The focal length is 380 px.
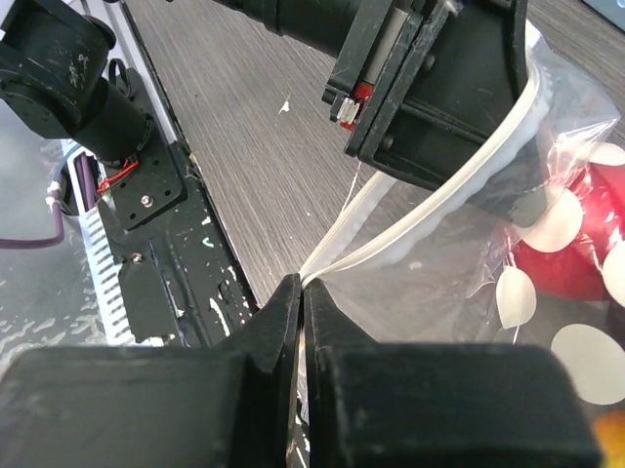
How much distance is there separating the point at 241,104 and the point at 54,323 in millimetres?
269

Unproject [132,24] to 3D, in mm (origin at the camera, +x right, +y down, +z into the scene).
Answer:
(-222, -272, 482)

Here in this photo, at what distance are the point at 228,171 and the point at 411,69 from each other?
25.0cm

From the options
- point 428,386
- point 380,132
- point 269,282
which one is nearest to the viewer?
point 428,386

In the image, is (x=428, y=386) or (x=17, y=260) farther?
(x=17, y=260)

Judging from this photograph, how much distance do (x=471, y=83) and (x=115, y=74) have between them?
42.7 cm

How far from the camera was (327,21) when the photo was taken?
0.153 meters

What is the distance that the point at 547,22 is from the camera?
299mm

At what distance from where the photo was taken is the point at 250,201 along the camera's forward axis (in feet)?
1.084

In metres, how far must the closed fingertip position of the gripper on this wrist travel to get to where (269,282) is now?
0.153

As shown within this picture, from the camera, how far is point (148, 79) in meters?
0.430

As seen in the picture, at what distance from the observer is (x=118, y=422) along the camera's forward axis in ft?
0.100

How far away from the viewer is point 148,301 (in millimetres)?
323

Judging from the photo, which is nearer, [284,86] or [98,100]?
[98,100]

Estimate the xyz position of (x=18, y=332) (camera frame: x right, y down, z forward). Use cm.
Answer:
(-27.3, 8.9, 35.9)

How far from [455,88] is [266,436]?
0.129m

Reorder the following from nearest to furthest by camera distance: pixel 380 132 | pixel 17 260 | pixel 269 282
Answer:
pixel 380 132, pixel 269 282, pixel 17 260

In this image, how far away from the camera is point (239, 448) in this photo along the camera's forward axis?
0.039 meters

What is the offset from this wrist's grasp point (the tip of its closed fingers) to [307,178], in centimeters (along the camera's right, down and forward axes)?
(0.2, -6.7, 17.1)

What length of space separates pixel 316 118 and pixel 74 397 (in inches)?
12.98

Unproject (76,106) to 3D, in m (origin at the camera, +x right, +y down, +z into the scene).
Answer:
(-0.176, -0.100, 0.289)

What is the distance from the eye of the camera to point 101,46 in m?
0.300

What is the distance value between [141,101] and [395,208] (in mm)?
303

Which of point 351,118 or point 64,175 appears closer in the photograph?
point 351,118

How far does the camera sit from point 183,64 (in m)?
0.420

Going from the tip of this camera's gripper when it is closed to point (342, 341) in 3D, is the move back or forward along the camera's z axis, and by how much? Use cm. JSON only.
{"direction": "back", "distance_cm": 6.6}

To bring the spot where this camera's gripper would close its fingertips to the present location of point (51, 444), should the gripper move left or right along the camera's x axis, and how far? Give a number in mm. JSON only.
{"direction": "left", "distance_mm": 18}
